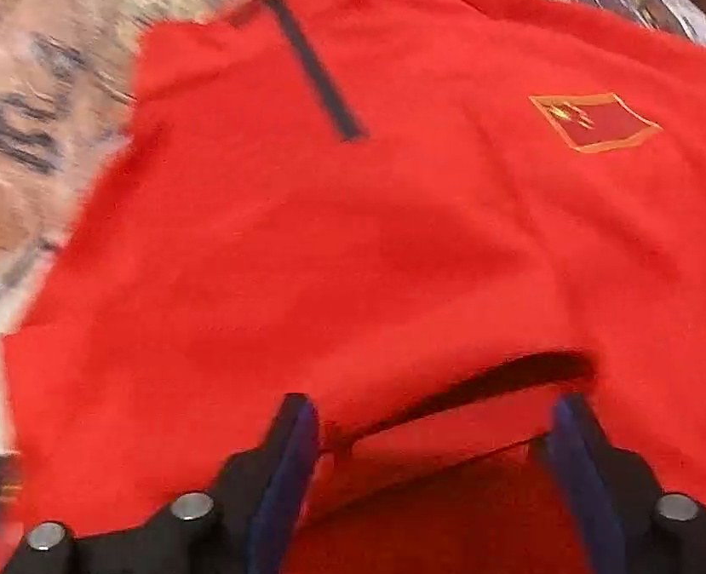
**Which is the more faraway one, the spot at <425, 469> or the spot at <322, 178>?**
spot at <322, 178>

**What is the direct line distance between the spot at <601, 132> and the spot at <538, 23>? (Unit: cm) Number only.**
11.9

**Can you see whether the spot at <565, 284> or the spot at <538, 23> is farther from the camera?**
spot at <538, 23>

